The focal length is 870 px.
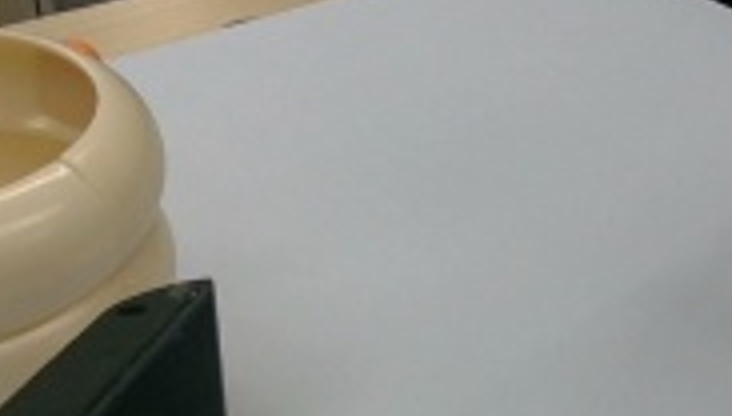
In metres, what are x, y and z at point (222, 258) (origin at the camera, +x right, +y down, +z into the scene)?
(-0.051, 0.019, 0.325)

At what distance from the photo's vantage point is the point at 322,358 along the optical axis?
0.943 feet

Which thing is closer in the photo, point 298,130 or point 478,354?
point 478,354

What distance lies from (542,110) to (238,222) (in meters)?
0.17

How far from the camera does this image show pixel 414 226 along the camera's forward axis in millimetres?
349

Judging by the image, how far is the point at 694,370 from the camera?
0.29m

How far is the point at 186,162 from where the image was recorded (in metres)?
0.37

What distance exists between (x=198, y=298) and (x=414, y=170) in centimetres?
29.0

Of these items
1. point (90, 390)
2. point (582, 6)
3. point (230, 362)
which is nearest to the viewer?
point (90, 390)

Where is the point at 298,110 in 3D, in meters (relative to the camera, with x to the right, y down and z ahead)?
(-0.030, -0.045, 0.413)

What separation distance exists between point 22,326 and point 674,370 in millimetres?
208

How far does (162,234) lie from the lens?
24.0cm

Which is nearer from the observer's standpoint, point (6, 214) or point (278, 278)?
point (6, 214)

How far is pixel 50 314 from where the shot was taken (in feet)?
0.66

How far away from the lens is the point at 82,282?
0.20m

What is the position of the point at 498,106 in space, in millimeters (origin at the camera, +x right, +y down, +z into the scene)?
(66, -50, 428)

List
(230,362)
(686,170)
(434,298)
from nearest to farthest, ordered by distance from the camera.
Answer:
(230,362)
(434,298)
(686,170)

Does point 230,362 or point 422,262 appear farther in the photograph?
point 422,262

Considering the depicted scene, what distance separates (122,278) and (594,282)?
0.18 metres

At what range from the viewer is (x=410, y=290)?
1.043 ft

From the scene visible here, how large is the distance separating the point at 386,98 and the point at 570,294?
0.15 meters

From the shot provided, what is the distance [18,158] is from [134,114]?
0.216ft

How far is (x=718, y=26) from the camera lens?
0.52 meters
